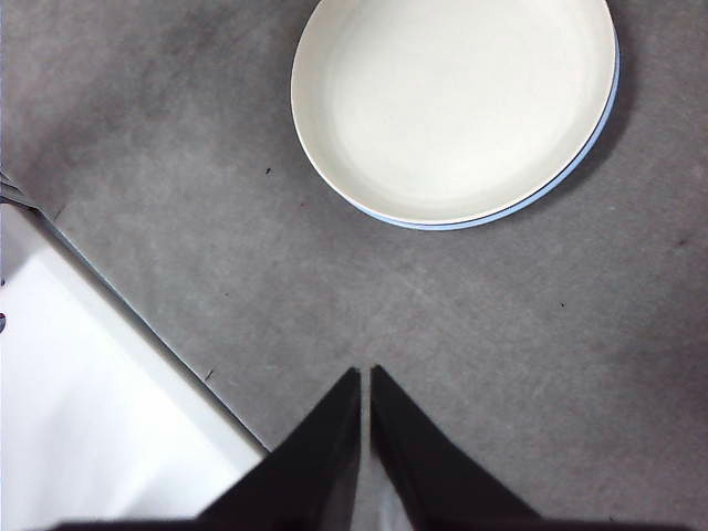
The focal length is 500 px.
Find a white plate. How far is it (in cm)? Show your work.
Position in the image: (440, 111)
Edges: (293, 112), (605, 112)
Apparent size = 605 - 293 = 312 px
Physical size: about 19.8 cm
Distance from the camera = focal length * physical size / apparent size = 500 * 19.8 / 312 = 31.7 cm
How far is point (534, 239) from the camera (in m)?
0.31
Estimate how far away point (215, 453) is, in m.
0.35
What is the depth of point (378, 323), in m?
0.33
